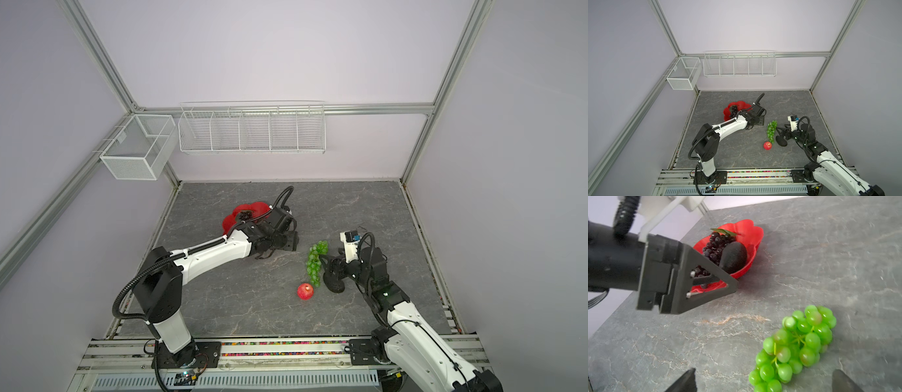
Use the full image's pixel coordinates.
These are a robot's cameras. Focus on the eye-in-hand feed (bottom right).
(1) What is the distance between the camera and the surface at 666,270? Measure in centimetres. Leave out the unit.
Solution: 15.3
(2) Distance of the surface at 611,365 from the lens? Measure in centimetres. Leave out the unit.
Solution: 44.6
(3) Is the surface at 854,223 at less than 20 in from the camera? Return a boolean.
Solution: True
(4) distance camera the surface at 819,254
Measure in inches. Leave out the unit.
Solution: 12.5
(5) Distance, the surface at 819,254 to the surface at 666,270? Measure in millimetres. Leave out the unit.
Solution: 291
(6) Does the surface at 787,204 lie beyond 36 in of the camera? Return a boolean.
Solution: False
